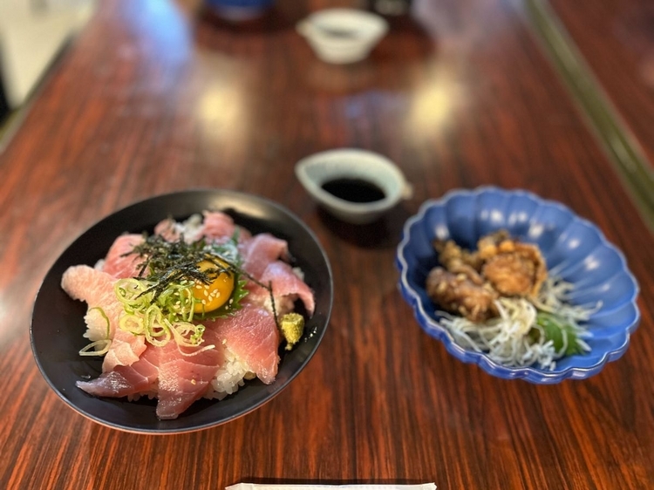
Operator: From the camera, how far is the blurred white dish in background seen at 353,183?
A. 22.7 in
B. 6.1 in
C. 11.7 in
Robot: A
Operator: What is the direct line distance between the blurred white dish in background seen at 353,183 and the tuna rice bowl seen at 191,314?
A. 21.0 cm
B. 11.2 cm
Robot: A
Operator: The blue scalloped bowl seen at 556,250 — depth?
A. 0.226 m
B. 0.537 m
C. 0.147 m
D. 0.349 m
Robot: B
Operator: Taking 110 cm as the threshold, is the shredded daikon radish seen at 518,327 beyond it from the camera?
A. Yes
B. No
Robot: B
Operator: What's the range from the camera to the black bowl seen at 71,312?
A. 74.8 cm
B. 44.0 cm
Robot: B
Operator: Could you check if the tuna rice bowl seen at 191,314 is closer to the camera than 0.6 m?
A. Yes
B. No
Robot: A
